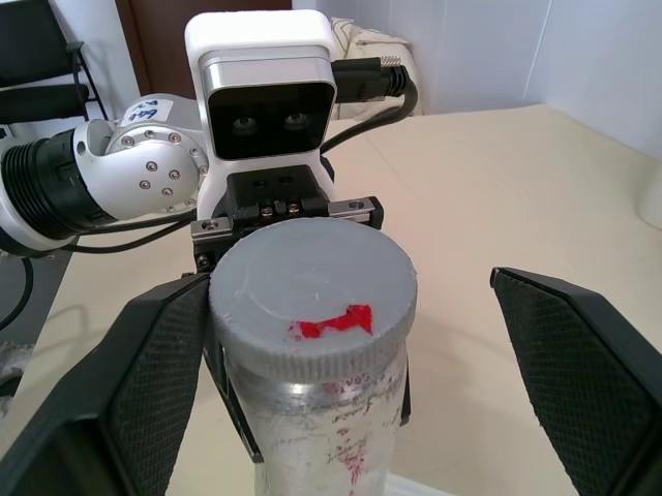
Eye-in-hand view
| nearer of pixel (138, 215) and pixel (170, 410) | pixel (170, 410) |
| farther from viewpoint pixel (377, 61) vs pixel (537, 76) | pixel (537, 76) |
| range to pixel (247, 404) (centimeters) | 9.3 |
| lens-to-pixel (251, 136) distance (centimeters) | 14.7 |
